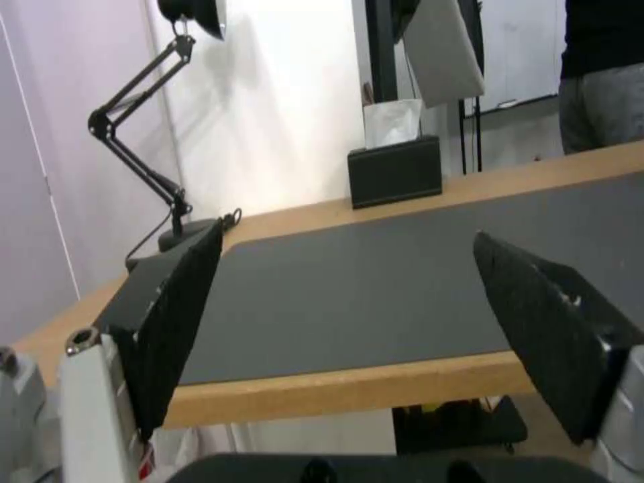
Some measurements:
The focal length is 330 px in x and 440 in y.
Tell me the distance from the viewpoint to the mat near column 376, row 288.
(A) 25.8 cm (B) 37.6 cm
(B) 37.6 cm

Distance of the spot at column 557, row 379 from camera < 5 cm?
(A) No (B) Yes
(A) No

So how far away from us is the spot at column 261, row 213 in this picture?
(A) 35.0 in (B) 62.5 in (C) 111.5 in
(A) 35.0 in

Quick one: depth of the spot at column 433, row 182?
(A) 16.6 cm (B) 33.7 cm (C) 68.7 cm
(C) 68.7 cm

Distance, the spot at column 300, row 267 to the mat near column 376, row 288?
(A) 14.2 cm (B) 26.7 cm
(A) 14.2 cm

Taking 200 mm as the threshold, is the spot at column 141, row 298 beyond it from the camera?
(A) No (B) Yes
(A) No

